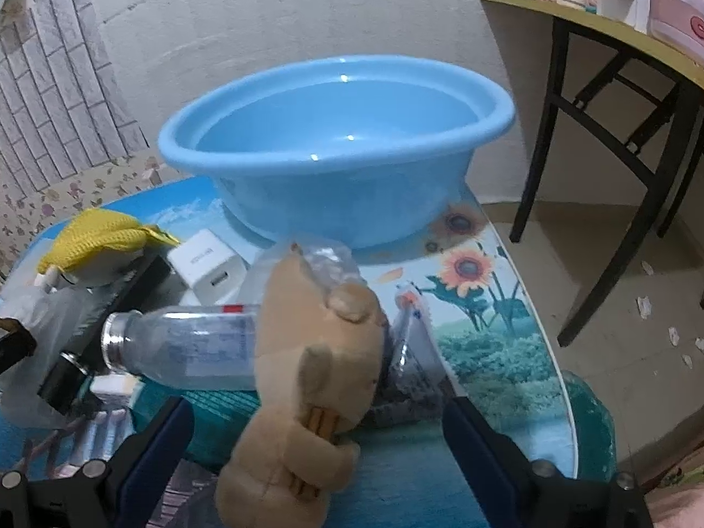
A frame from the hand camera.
Planning a pinch grasp: is the white charger narrower than the 60 millimetres finger gap? Yes or no?
Yes.
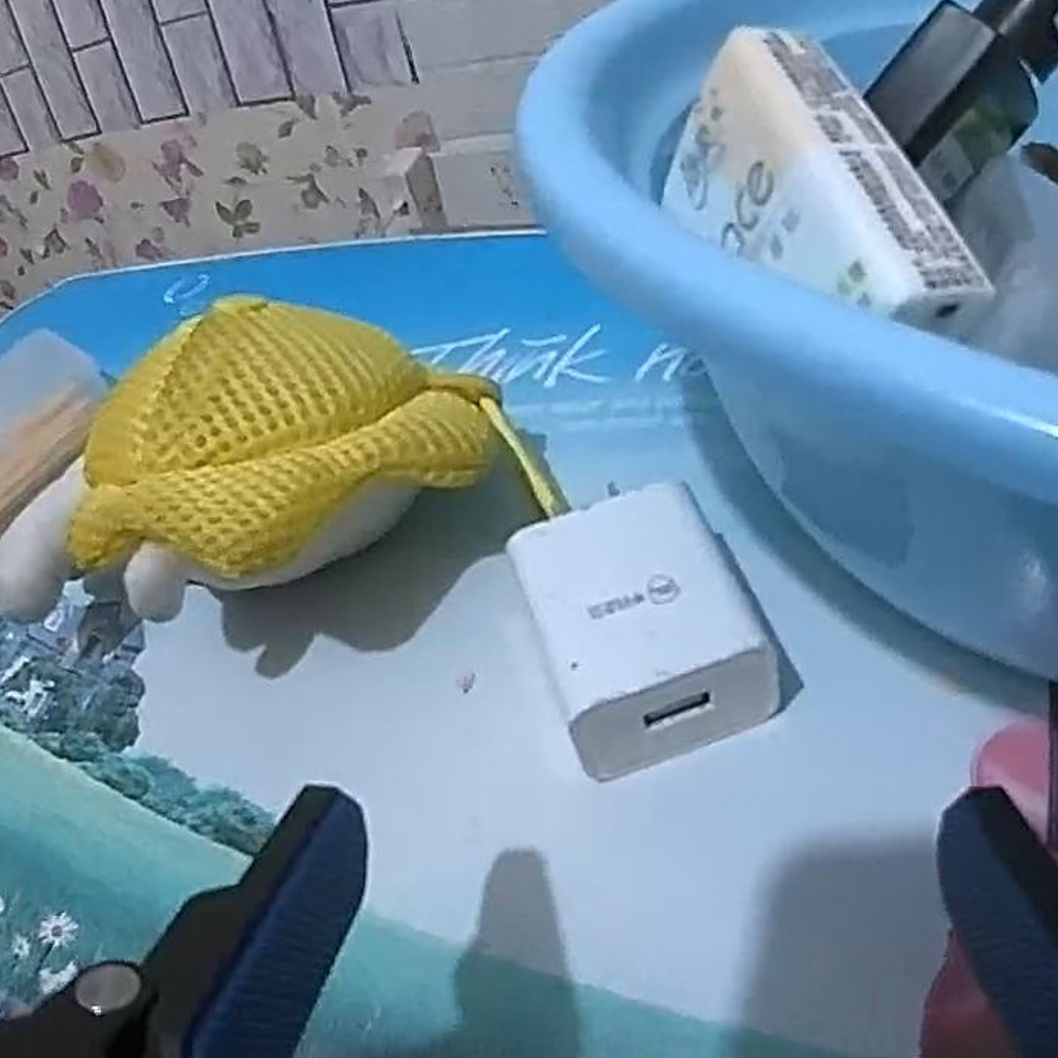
Planning a pinch grasp: is the white charger plug narrower than the 20 millimetres finger gap? Yes or no?
No.
